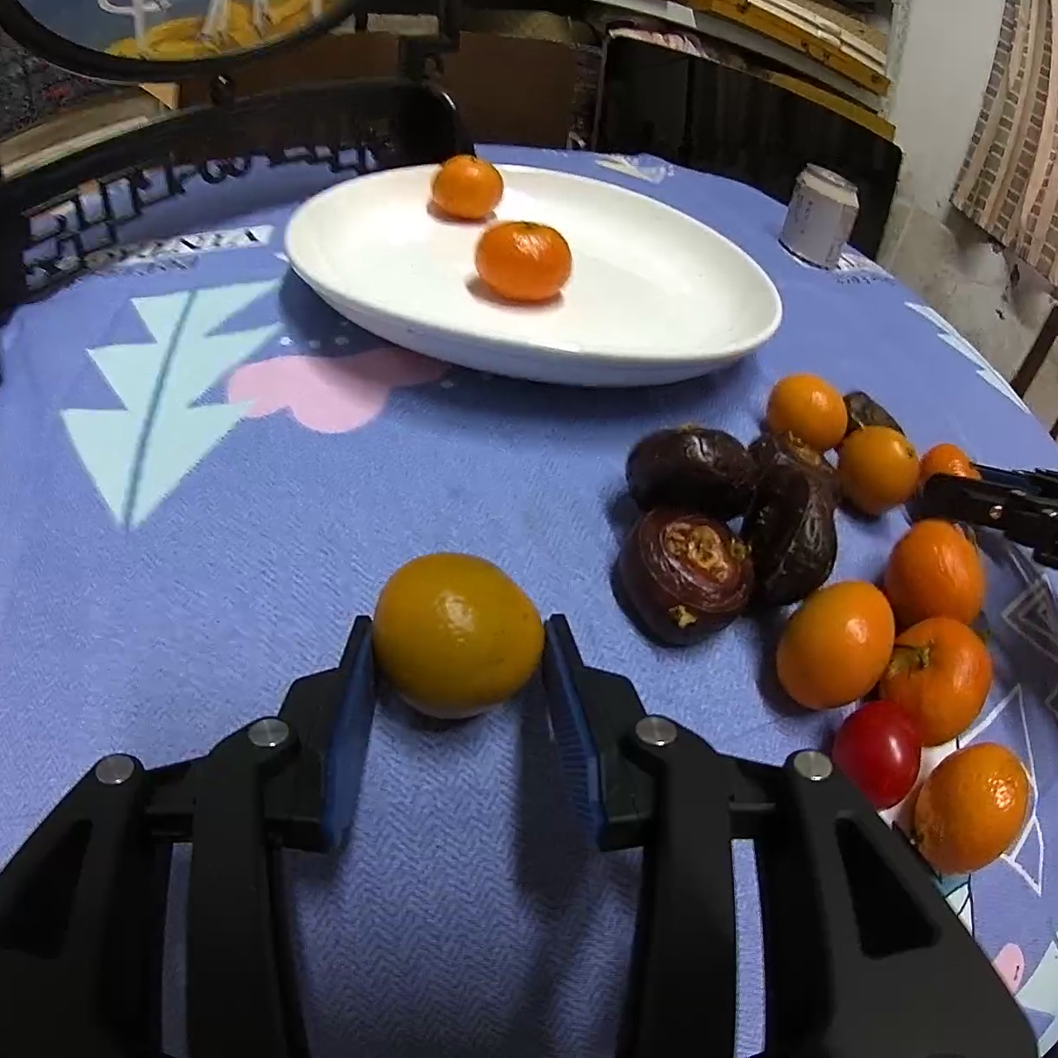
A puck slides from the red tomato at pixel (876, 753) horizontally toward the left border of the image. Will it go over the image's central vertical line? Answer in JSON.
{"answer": "yes"}

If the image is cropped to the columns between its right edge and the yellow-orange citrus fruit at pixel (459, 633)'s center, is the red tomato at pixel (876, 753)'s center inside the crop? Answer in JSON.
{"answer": "yes"}

